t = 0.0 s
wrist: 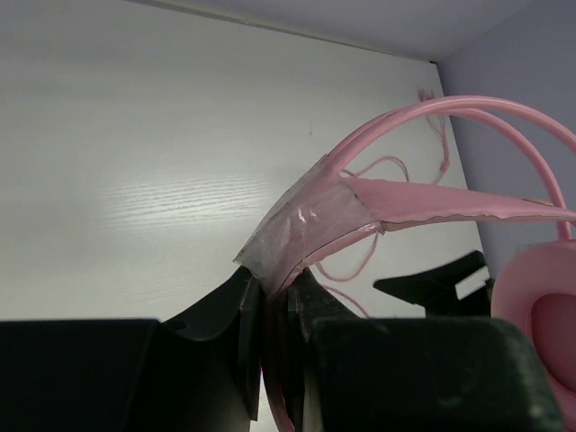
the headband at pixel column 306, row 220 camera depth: 0.120 meters
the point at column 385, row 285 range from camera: 0.419 meters
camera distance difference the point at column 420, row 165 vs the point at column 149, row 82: 0.297 meters
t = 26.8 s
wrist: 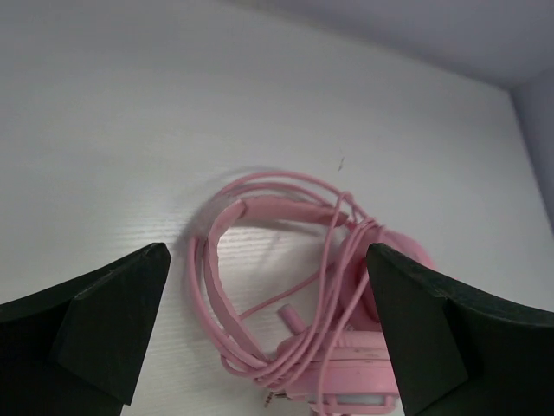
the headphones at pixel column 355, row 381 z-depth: 0.215 meters
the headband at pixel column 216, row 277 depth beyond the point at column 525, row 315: 0.181 meters
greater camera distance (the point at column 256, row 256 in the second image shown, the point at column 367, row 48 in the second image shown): the point at column 367, row 48 in the second image shown
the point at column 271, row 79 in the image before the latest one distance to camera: 0.598 meters
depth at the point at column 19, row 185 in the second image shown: 0.244 meters
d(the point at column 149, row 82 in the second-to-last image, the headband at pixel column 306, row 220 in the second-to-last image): 0.455 meters
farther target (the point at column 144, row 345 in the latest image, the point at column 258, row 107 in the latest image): the point at column 258, row 107 in the latest image
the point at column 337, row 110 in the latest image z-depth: 0.419 meters
